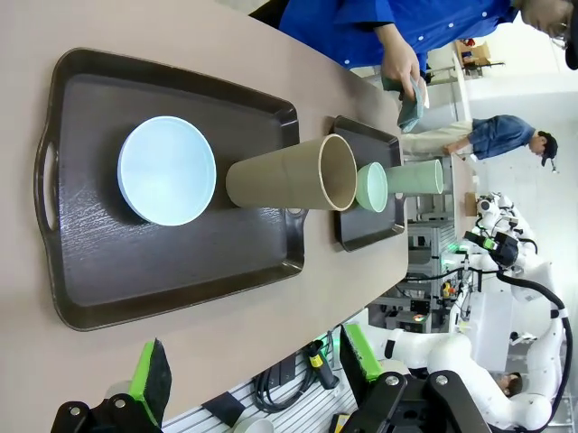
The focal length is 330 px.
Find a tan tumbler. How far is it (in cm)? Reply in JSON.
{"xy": [310, 175], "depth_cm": 33.9}
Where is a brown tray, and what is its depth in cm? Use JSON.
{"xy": [121, 268], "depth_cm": 32.8}
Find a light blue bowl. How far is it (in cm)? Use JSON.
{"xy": [167, 170], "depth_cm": 34.5}
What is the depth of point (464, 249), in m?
2.459
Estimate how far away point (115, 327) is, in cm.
32.0
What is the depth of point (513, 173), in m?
3.832
